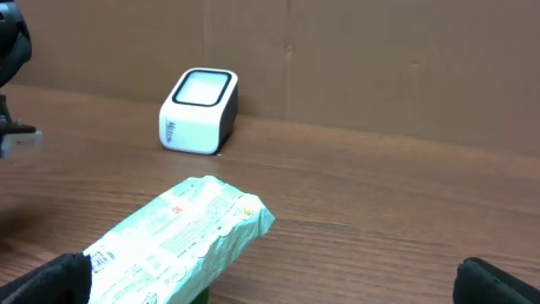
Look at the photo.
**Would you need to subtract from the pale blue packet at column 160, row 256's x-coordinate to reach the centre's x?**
no

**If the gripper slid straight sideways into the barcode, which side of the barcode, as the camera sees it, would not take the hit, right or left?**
left

